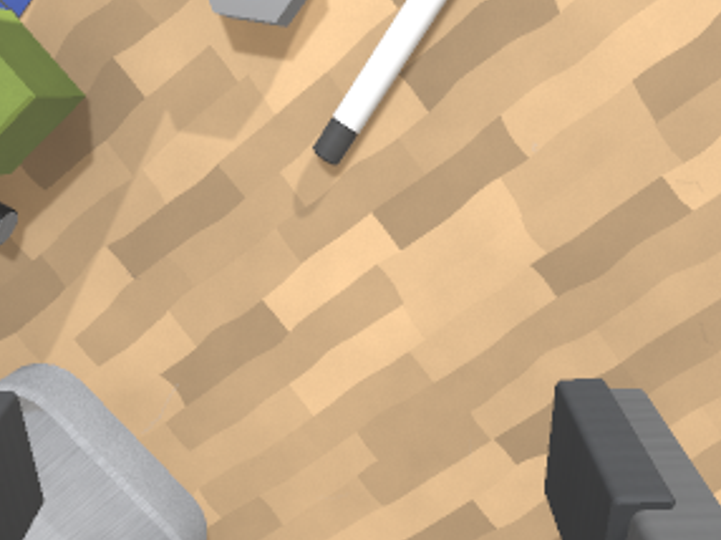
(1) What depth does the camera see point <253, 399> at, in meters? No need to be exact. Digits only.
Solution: 0.27
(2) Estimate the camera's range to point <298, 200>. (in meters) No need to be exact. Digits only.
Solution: 0.25
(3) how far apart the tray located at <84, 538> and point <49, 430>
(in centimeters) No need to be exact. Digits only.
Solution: 5
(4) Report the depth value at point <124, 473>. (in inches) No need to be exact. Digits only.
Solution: 10
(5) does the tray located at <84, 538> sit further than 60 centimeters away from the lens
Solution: no
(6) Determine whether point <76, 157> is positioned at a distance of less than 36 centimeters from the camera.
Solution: yes
